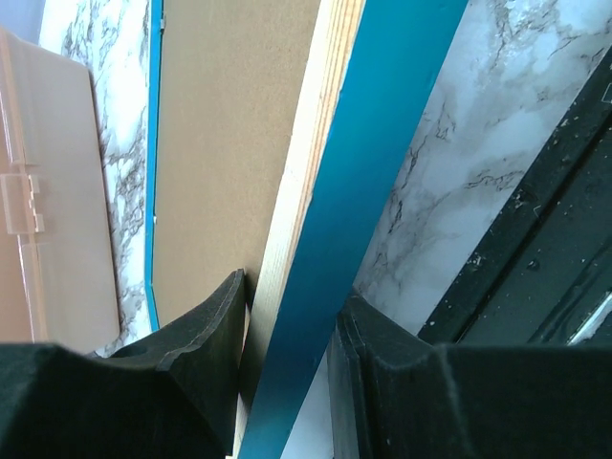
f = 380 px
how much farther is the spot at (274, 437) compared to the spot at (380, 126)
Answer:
5.6 cm
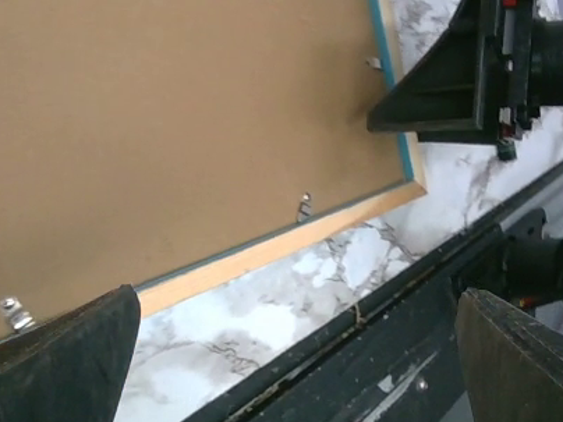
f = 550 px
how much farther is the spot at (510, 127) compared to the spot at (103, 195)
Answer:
6.0 cm
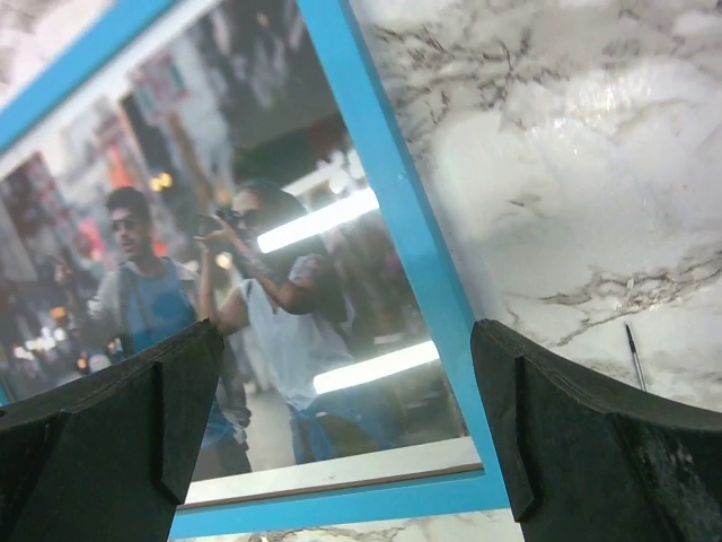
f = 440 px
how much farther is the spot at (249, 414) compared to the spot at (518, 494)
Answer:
18.3 cm
